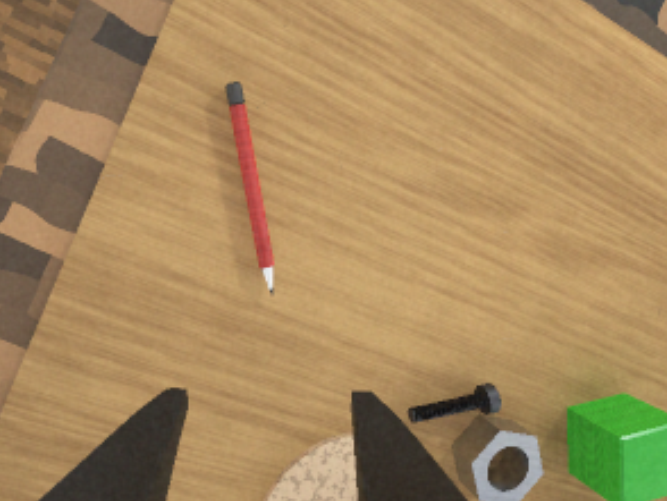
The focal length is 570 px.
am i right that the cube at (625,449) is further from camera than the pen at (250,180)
Yes
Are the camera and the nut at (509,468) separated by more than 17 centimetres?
Yes
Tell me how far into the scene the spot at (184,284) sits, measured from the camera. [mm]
~251 millimetres
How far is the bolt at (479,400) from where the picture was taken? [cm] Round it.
~30 centimetres
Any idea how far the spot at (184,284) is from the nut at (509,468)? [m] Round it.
~0.20 metres
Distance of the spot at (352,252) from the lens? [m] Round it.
~0.27 metres
